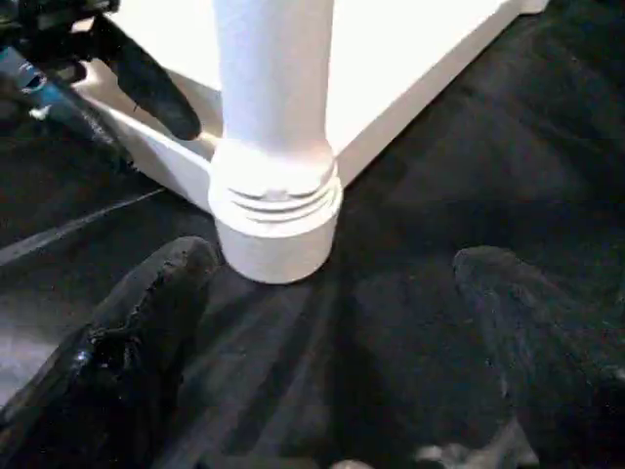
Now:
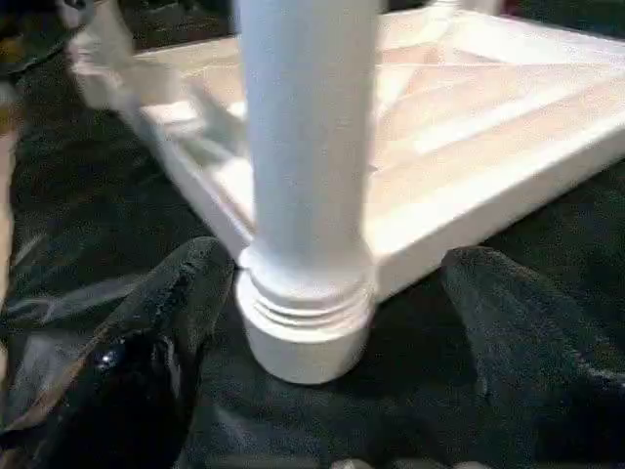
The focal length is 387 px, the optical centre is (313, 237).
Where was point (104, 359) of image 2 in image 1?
on the gripper
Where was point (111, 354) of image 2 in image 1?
on the gripper
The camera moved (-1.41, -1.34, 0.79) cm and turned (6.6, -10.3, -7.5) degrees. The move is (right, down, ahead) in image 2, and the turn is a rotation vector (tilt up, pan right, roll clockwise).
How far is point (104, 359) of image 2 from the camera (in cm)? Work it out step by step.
Same point in image 1: it moves with the camera, so can't triangulate
Depth by eye ≈ 5.8 cm
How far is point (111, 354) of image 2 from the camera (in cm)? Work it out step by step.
Same point in image 1: it moves with the camera, so can't triangulate
Depth by eye ≈ 5.8 cm
